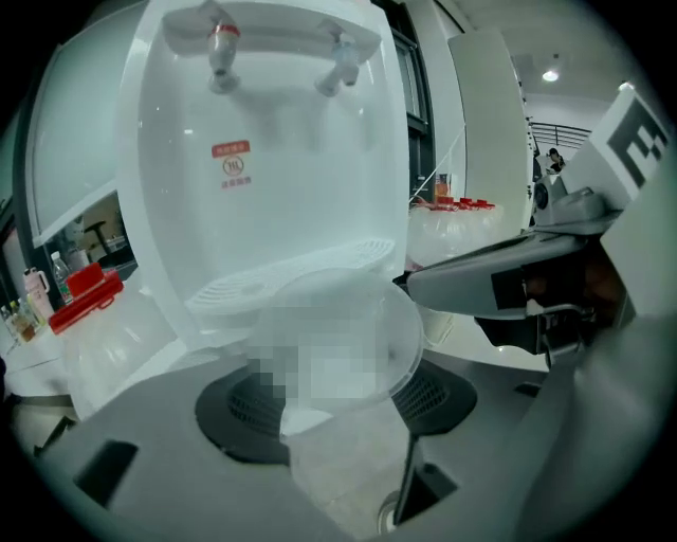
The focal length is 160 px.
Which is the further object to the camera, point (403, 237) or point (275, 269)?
point (403, 237)

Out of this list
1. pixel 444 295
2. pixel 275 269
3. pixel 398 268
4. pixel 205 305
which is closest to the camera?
pixel 444 295

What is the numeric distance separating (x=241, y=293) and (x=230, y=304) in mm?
14

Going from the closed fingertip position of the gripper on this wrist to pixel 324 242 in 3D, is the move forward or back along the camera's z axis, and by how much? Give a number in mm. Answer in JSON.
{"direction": "forward", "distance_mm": 76}

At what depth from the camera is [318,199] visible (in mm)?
165

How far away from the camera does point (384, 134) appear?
15.5cm

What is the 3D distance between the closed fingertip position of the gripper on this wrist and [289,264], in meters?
0.102

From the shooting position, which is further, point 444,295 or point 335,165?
point 335,165

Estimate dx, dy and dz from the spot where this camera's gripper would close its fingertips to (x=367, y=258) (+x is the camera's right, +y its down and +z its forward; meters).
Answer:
(0.023, -0.065, 0.064)

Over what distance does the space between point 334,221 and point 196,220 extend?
0.143 m

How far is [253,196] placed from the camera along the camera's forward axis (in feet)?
0.437

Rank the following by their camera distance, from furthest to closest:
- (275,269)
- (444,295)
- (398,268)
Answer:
(398,268)
(275,269)
(444,295)

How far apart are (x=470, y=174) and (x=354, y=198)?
48.00 inches

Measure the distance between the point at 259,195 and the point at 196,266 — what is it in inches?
3.54

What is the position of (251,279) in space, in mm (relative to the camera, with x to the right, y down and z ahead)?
(-86, 10, 145)

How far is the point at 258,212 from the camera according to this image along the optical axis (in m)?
0.141

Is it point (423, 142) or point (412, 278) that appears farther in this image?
point (423, 142)

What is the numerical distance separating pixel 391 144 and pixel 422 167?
1.276 metres

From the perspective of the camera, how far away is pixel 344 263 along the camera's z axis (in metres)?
0.169

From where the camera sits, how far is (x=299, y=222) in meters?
0.164

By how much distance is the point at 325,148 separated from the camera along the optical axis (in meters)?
0.148

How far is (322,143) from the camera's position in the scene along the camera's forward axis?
0.144m

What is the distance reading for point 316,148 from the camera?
144 mm

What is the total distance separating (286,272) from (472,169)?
4.360 feet

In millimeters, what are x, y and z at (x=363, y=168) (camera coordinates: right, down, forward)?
(30, -123, 176)

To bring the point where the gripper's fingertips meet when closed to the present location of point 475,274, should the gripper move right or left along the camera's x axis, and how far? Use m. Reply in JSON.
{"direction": "right", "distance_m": 0.061}

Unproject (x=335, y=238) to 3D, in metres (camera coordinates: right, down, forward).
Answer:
(-0.004, -0.037, 0.191)
